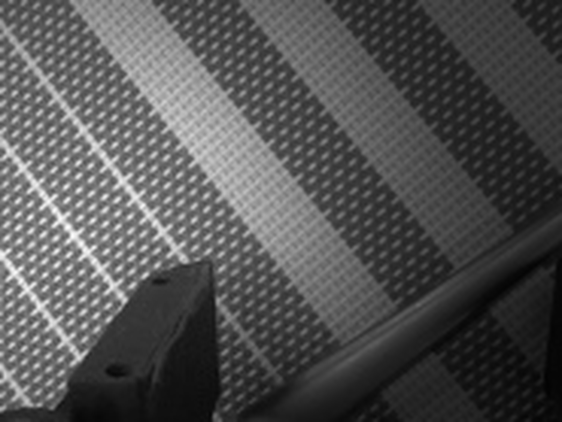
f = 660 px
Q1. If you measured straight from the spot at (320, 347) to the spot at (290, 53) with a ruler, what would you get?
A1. ~50mm

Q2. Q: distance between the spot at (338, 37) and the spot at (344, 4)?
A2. Looks like 6mm.

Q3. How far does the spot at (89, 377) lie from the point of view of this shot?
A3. The spot at (89, 377) sits about 66mm away.

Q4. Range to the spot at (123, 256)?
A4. The depth is 117mm.

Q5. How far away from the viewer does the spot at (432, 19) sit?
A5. It's about 111mm away.

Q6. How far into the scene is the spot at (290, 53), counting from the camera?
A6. Looks like 114mm.

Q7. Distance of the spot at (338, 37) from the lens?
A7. Estimated at 113mm.

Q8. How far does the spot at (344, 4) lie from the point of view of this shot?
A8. Estimated at 114mm.

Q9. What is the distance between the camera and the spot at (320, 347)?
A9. About 110mm from the camera.

